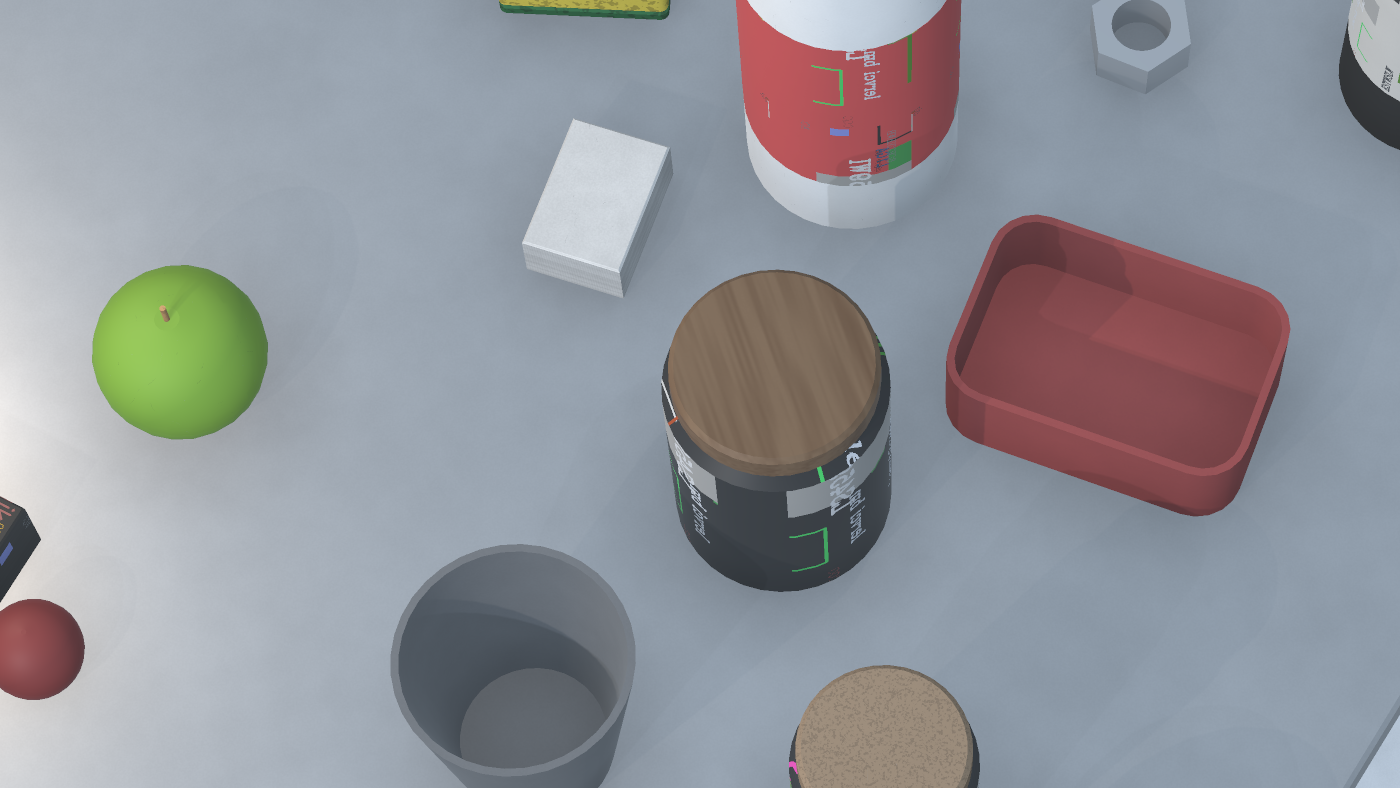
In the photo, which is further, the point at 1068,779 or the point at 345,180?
the point at 345,180

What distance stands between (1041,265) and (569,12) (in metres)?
0.230

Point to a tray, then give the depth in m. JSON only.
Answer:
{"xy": [1115, 364], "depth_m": 1.642}

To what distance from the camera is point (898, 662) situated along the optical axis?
1598 mm

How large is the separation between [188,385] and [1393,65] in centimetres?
49.6

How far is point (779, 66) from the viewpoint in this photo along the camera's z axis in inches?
61.54

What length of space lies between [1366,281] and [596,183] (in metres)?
0.317

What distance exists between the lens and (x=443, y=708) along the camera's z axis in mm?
1567

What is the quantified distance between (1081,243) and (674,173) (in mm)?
177

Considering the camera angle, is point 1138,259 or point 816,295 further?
point 1138,259

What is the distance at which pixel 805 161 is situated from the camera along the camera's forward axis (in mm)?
1627

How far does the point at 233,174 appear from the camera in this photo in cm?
169.8

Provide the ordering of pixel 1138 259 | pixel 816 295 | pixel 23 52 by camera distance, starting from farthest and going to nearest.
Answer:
1. pixel 23 52
2. pixel 1138 259
3. pixel 816 295

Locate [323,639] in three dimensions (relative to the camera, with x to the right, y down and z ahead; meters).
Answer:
(-0.150, 0.098, 1.613)

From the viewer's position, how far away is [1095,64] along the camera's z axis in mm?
1696

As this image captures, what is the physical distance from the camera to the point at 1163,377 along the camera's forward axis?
64.50 inches

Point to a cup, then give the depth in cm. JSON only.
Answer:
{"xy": [516, 668], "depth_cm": 159.9}

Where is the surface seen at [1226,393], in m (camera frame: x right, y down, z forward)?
(0.212, 0.000, 1.634)

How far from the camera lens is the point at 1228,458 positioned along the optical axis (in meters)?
1.623
